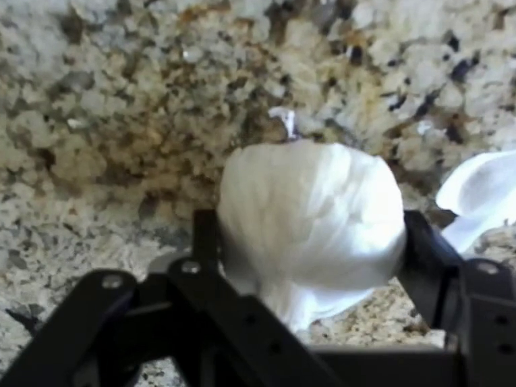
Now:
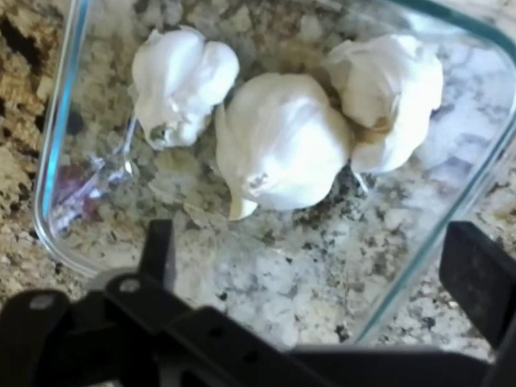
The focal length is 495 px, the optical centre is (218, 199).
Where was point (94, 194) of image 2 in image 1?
out of view
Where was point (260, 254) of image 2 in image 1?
out of view
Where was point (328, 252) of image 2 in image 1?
out of view
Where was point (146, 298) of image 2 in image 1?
on the gripper
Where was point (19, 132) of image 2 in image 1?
out of view
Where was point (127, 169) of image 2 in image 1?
out of view
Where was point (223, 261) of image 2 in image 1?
out of view
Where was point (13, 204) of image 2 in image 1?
out of view
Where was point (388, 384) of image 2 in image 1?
on the gripper
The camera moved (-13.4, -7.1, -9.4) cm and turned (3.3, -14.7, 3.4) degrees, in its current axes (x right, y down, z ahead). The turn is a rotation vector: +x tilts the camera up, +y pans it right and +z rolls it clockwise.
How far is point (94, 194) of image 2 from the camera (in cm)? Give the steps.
Same point in image 1: out of view, so can't triangulate
Depth ≈ 27.2 cm
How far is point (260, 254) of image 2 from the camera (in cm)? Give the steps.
Same point in image 1: out of view, so can't triangulate
Depth ≈ 28.2 cm
